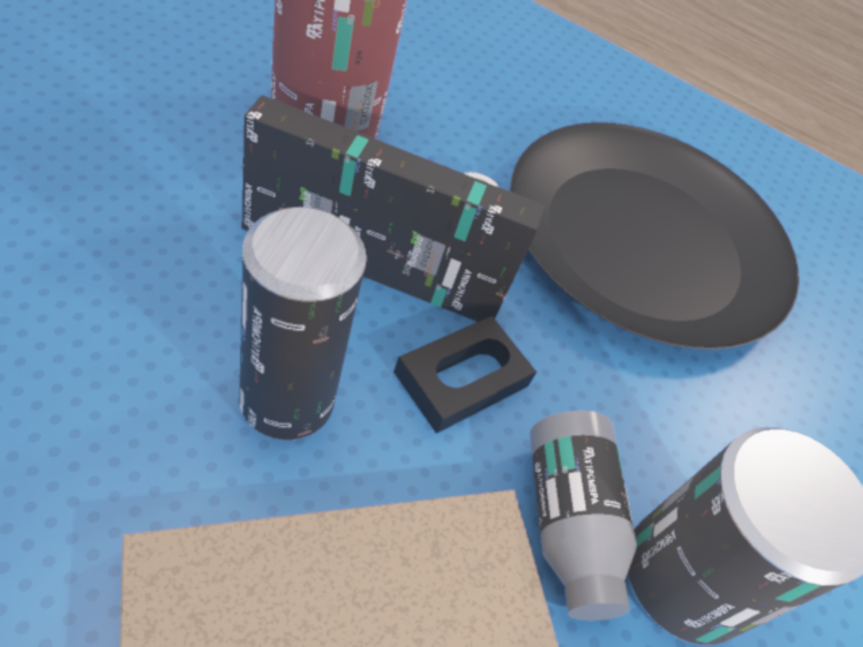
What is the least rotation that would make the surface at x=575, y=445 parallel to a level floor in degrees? 23
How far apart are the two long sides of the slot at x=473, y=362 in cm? 2.2
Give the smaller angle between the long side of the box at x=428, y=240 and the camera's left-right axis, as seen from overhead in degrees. 18
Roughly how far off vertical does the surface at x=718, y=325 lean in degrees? 69
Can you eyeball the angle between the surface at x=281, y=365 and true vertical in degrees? 0
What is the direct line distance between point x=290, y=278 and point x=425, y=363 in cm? 14.9
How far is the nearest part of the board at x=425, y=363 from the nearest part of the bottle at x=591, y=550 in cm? 3.1
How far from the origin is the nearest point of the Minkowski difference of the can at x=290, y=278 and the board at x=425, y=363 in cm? 4.1
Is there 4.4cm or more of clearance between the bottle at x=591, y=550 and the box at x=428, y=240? Yes
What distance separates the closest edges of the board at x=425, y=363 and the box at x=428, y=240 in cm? 0.4
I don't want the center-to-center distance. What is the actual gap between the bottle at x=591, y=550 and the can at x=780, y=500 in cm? 0.5
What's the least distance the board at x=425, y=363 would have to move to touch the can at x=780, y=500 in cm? 10.3
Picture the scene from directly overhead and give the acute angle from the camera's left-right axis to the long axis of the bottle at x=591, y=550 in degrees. 89
